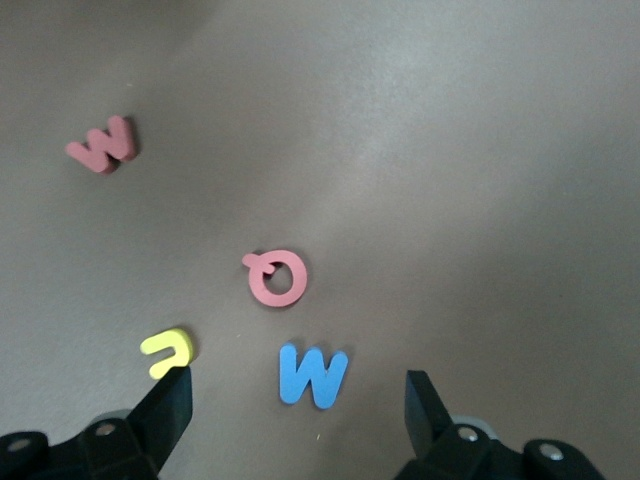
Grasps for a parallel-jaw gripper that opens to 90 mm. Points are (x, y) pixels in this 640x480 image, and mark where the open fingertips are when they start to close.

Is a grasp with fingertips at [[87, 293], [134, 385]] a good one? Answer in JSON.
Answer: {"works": false, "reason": "misses"}

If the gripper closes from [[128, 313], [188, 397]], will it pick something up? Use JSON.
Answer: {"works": true}

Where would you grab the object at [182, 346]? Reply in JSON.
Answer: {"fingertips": [[130, 365], [207, 332]]}

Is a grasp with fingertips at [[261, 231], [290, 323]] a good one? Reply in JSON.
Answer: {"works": true}

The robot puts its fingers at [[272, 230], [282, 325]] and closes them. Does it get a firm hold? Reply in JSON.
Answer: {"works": true}

